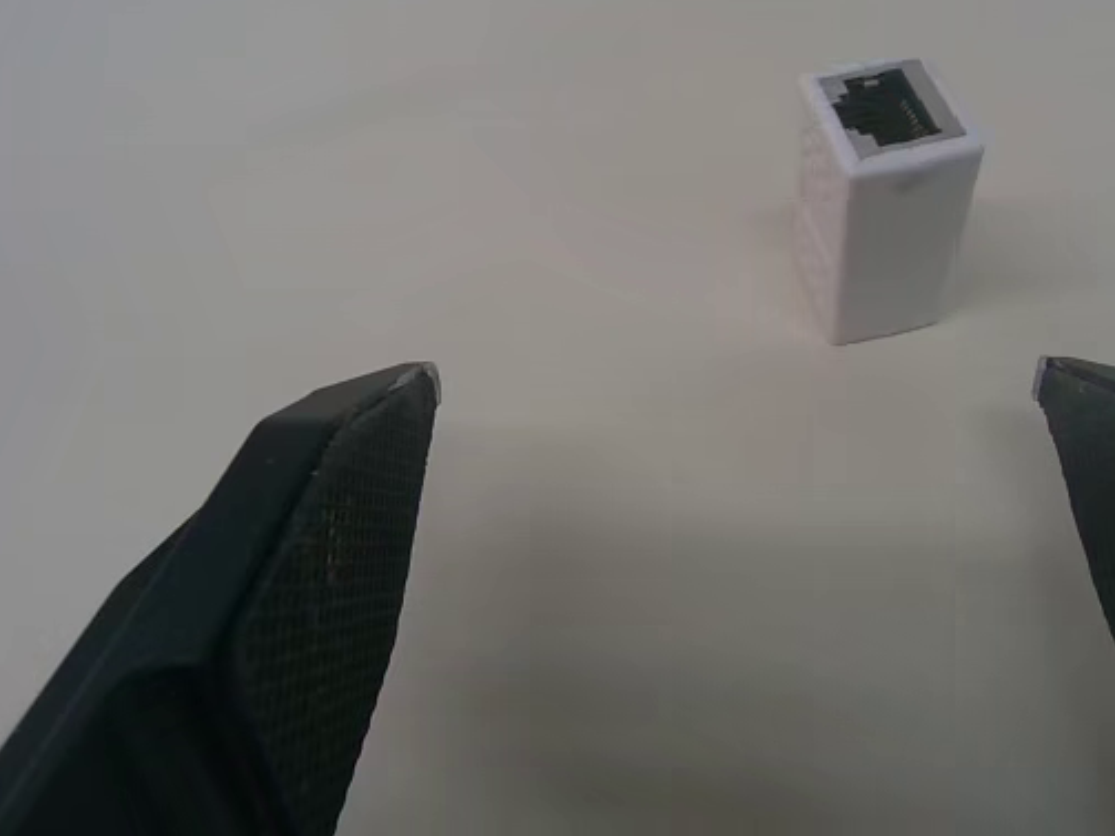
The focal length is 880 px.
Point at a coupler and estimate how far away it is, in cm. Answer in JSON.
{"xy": [887, 202], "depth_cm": 11.0}
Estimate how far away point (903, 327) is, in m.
0.129
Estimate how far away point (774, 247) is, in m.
0.142
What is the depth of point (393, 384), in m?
0.090
